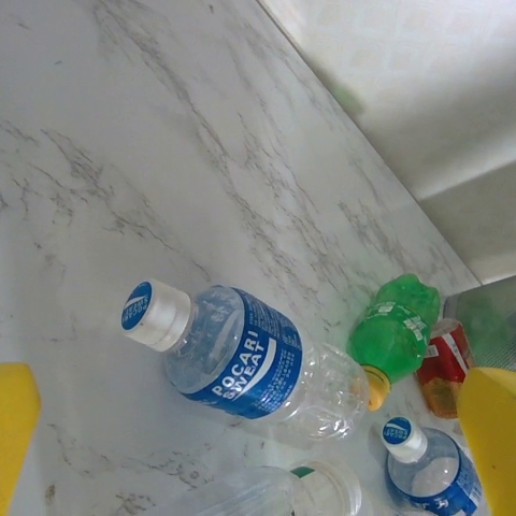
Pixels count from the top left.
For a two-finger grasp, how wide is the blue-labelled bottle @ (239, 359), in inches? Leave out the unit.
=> 2.3
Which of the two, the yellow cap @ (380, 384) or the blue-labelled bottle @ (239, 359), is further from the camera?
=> yellow cap
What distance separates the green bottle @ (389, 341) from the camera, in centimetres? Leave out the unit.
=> 34.8
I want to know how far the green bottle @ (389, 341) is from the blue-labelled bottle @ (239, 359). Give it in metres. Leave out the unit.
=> 0.195
